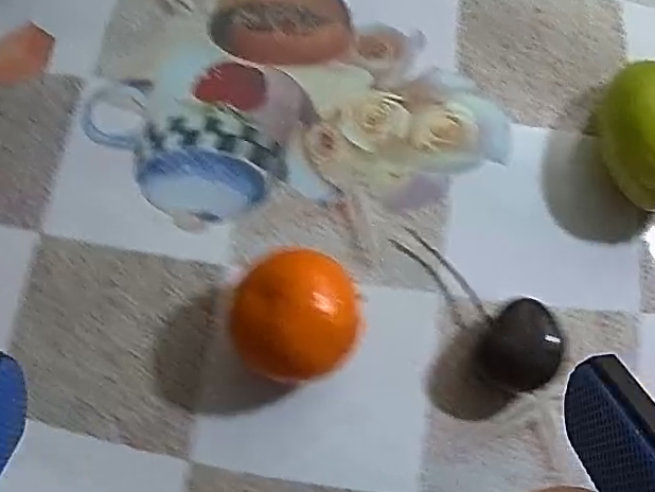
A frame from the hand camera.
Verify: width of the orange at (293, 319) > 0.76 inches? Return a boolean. True
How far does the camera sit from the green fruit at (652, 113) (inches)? 6.9 inches
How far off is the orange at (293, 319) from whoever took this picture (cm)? 16.2 centimetres
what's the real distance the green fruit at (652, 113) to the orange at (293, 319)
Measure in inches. 4.8 inches
